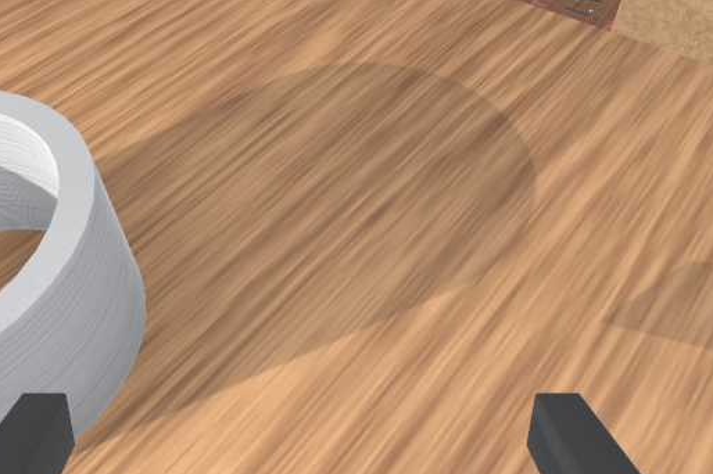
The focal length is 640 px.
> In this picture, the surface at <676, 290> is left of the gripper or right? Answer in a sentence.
To line up with the surface at <676, 290>, the gripper must shift right.
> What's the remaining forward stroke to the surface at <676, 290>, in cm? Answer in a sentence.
In the gripper's forward direction, the gap from the tips to the surface at <676, 290> measures 7.2 centimetres.
